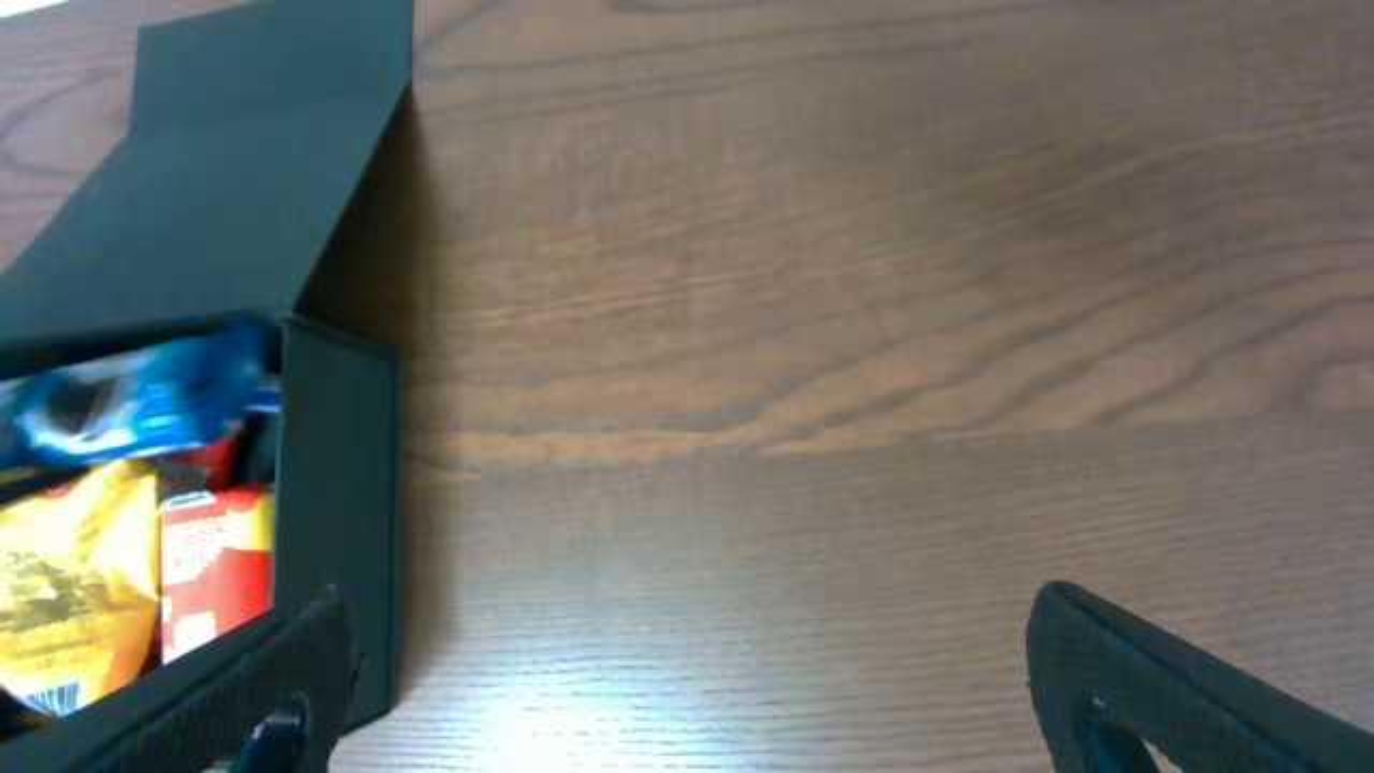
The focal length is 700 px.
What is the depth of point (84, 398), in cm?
31.6
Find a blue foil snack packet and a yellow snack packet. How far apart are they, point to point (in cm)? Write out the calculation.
Blue foil snack packet: at (151, 400), depth ≈ 30.9 cm
Yellow snack packet: at (78, 533), depth ≈ 30.8 cm
Difference in the image plane ≈ 6.8 cm
Depth difference = 30.9 - 30.8 = 0.1 cm
Distance = √(difference in the image plane² + depth difference²) = √(6.8² + 0.1²) = 6.8 cm
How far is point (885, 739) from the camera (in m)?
0.291
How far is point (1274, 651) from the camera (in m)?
0.267
